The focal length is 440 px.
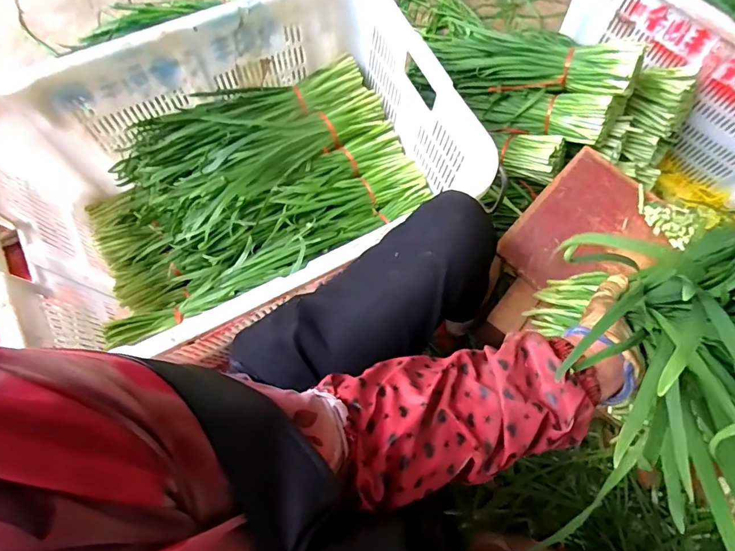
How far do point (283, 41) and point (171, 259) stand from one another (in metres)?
0.42

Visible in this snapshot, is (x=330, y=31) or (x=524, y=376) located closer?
(x=524, y=376)

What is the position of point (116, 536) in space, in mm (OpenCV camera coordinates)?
(-89, 92, 155)

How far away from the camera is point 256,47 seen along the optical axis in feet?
2.43

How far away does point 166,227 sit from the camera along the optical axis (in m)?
0.78

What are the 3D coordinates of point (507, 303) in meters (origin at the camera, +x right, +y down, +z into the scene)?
(0.205, 0.041, 0.628)

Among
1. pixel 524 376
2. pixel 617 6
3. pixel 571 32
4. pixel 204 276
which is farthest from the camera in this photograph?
pixel 571 32

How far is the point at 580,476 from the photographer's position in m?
0.73

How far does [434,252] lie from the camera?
1.598 feet

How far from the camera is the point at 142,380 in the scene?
0.20 meters

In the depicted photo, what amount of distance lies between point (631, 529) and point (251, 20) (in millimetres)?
1041

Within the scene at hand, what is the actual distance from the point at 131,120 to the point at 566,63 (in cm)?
76.9

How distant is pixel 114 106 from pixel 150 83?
70 mm

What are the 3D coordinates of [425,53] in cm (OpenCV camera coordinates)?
(9.1, -34.3, 67.6)

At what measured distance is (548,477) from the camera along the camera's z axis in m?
0.69

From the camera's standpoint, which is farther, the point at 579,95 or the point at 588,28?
the point at 588,28

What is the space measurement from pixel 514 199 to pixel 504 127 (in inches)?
5.67

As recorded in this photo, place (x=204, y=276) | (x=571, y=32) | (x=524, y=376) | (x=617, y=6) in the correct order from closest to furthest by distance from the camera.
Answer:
1. (x=524, y=376)
2. (x=204, y=276)
3. (x=617, y=6)
4. (x=571, y=32)

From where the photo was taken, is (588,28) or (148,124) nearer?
(148,124)

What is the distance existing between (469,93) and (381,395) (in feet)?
2.38

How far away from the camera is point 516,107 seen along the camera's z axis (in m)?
0.84

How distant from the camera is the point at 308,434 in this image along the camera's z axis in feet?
0.82

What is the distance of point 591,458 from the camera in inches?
29.98
